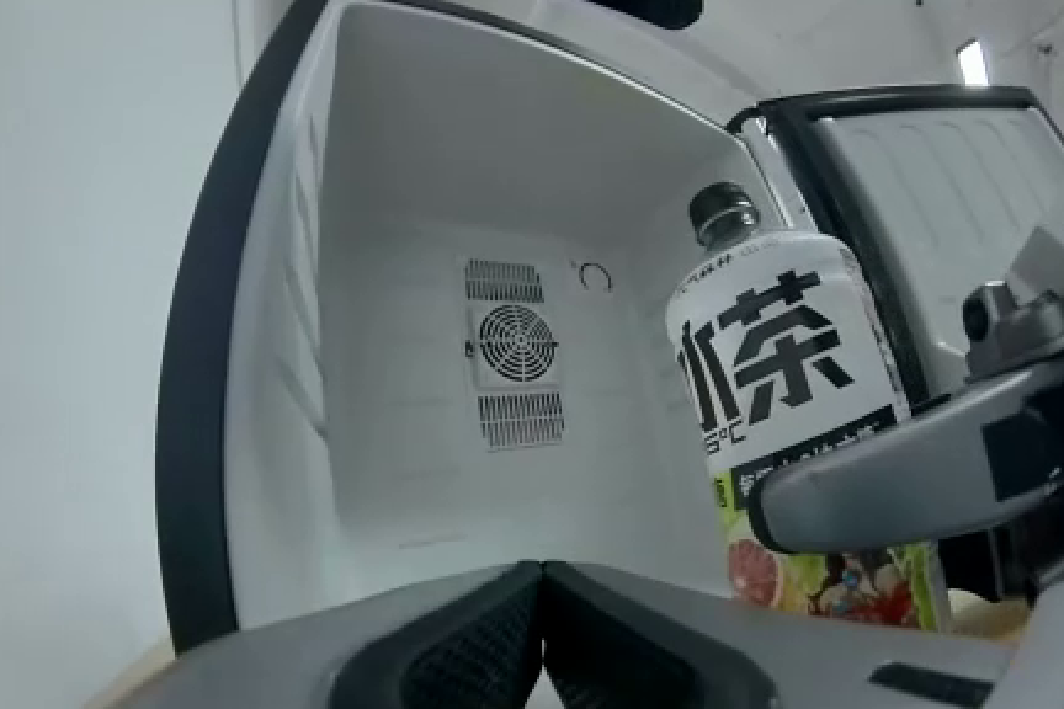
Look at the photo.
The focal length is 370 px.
Q: How much is the width of the fan vent in cm?
A: 8.1 centimetres.
